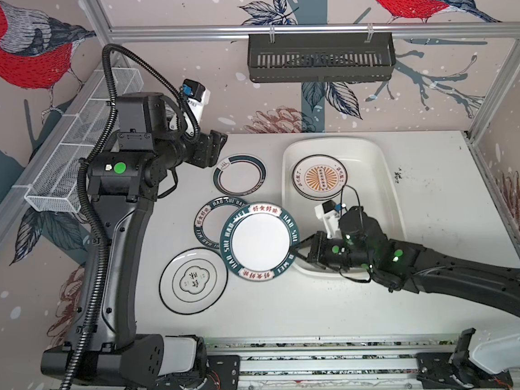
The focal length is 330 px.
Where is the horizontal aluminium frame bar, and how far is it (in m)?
(175, 33), 0.901 m
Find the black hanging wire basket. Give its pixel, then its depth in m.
(274, 57), 0.958 m
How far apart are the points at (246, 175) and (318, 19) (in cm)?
54.1
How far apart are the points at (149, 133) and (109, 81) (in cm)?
8.9
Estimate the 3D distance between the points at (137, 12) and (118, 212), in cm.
72.5
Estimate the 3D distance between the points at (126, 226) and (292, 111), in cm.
86.1
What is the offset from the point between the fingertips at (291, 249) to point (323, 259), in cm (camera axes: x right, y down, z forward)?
6.8, 0.0, -8.0
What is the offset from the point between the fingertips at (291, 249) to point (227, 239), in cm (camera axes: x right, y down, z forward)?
-14.6, -2.2, 0.3
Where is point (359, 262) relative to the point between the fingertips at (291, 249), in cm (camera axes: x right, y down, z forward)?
13.5, -0.4, -11.1
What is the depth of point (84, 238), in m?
0.87
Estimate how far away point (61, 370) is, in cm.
36.7
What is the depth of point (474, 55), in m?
1.03
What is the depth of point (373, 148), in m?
1.09
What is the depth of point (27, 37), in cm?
70.3
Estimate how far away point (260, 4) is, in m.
0.92
